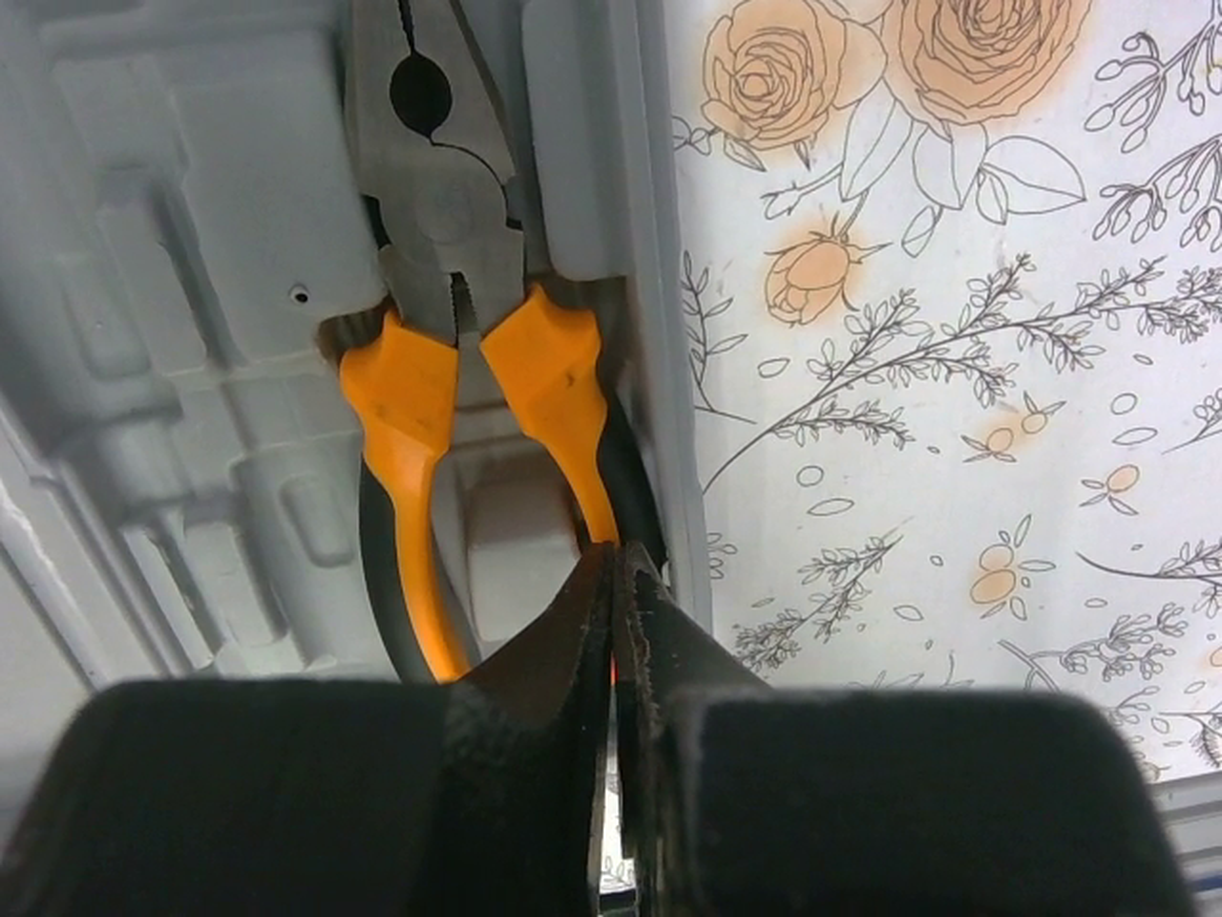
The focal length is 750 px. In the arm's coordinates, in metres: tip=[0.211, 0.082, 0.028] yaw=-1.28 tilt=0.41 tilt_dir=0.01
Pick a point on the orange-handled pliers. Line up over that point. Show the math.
Orange-handled pliers: at (426, 134)
Where the gripper would land: (601, 495)
Offset right in the picture ≈ -0.028 m
Offset up in the picture ≈ 0.078 m
Picture right, in the arm's axes = (cos(yaw), sin(yaw)) = (cos(-1.28), sin(-1.28)) = (0.287, -0.958)
Picture up, in the arm's axes = (-sin(yaw), cos(yaw)) = (0.958, 0.287)
Move = offset right · picture right + offset up · picture up = -0.028 · (0.287, -0.958) + 0.078 · (0.958, 0.287) = (0.067, 0.049) m
New position = tip + move = (0.211, 0.082) + (0.067, 0.049) = (0.278, 0.131) m
Distance to move = √(0.067² + 0.049²) = 0.083 m
Lined up to begin with (within 0.02 m)? 0.083 ≥ 0.02, so no
